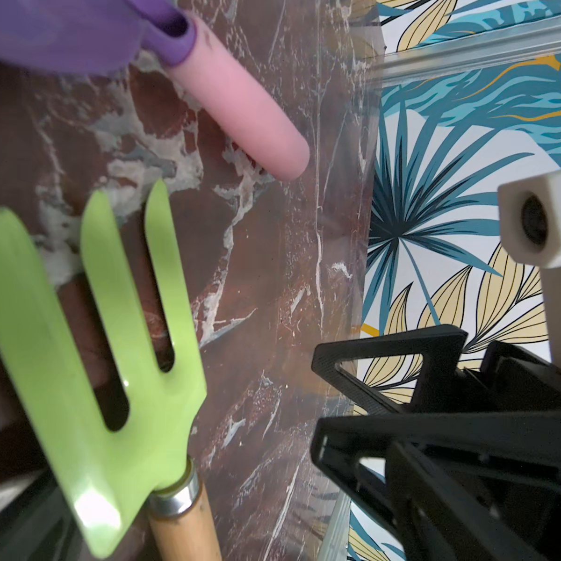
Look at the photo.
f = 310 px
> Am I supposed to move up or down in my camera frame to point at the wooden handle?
Down.
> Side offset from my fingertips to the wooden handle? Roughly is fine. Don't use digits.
Left by two centimetres.
